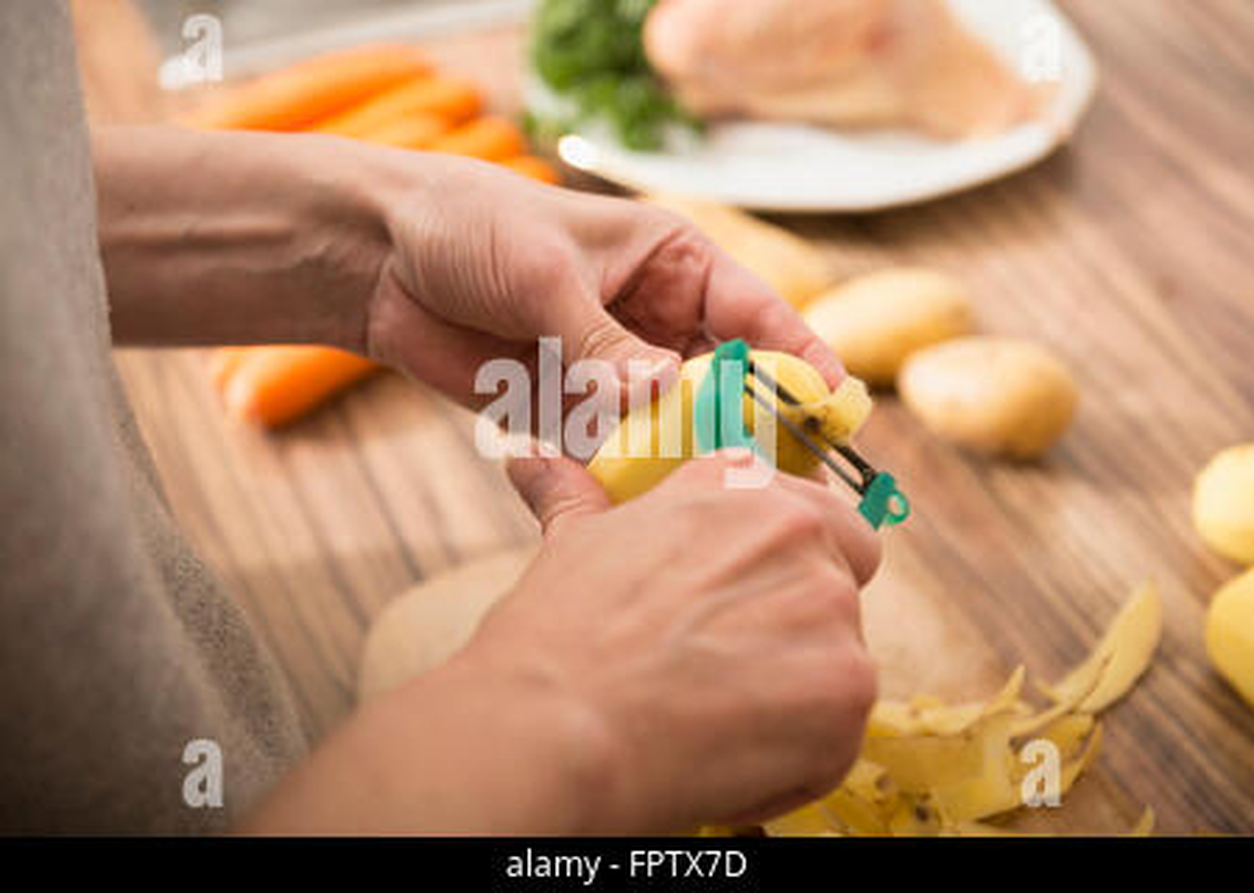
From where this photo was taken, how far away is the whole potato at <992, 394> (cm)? 70
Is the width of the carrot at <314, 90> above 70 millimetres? No.
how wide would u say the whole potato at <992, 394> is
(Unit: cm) 5
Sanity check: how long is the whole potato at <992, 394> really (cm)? 7
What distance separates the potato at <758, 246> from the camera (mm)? 776
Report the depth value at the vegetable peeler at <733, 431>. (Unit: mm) 519
